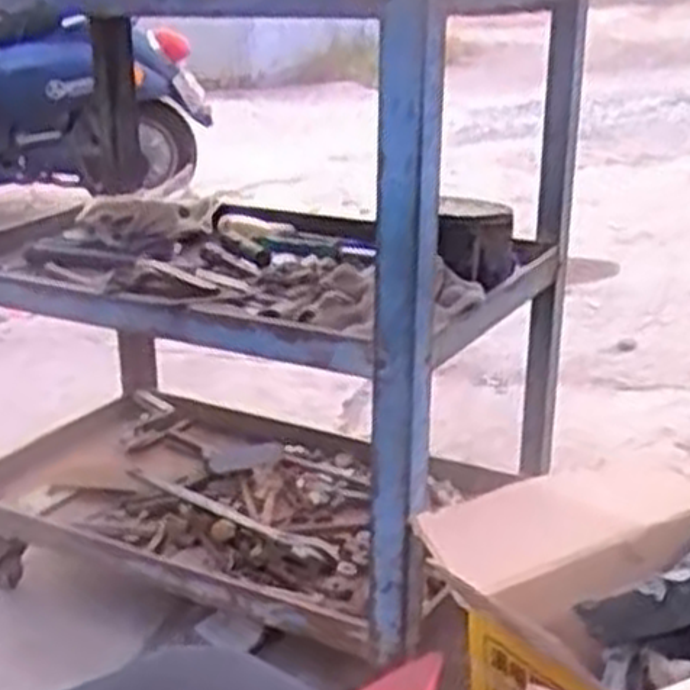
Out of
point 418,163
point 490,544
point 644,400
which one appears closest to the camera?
point 418,163

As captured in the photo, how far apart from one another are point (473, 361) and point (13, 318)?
910mm

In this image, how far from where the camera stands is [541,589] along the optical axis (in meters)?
0.97

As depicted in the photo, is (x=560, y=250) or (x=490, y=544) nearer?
(x=490, y=544)

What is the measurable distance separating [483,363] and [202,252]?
755mm

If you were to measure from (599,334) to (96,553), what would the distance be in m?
1.03

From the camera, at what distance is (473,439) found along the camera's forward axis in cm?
167.6

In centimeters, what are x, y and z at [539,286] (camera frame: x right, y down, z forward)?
(20.3, -6.1, 118.4)

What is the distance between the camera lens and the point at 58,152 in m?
2.79

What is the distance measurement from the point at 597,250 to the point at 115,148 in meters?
1.46

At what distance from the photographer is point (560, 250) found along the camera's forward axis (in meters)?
1.19

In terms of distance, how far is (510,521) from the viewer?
1009mm

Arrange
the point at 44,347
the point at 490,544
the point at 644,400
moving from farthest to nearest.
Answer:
1. the point at 44,347
2. the point at 644,400
3. the point at 490,544

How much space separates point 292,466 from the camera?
1382 mm

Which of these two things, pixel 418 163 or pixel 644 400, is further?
pixel 644 400

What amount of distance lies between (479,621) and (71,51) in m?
2.10

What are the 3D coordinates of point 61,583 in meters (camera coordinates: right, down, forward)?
(-0.312, 0.263, 1.193)

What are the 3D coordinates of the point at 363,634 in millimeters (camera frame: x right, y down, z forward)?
(17, 273, 1037)

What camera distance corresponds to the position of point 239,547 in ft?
3.90

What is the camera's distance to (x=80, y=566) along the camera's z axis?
118.6 cm

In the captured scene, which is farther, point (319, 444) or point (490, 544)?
point (319, 444)

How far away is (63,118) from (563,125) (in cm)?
184.6

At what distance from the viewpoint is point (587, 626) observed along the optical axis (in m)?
0.96
